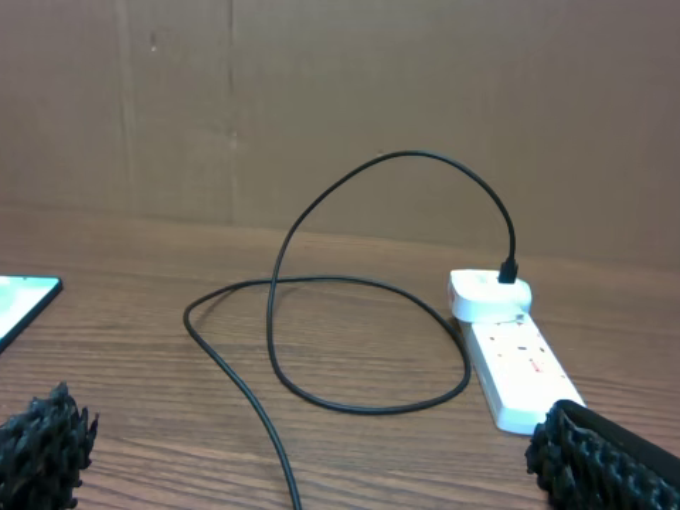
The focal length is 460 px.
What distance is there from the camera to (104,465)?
285mm

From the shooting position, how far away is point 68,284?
470 mm

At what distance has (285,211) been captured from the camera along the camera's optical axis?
626 millimetres

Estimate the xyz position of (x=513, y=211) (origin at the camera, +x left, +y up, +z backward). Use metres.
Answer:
(-0.226, 0.057, -0.609)

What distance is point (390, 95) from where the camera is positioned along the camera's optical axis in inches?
21.90

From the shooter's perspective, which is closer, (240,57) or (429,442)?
(429,442)

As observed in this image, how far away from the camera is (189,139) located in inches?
23.33

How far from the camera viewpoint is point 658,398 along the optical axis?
38.0 centimetres

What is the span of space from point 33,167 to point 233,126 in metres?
0.298

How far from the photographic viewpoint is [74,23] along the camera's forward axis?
0.541m

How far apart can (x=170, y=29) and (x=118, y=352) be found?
38.6 cm

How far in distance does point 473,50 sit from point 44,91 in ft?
1.770

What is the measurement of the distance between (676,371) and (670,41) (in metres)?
0.360

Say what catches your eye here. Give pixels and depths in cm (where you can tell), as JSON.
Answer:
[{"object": "brown wall", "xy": [327, 98], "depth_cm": 56.2}, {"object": "charger cable", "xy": [279, 439]}]

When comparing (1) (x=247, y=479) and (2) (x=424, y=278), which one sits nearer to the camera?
(1) (x=247, y=479)

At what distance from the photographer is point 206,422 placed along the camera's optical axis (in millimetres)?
323

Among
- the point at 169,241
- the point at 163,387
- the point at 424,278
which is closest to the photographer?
the point at 163,387

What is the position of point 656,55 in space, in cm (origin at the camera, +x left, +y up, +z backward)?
(-35.4, 22.3, -52.2)
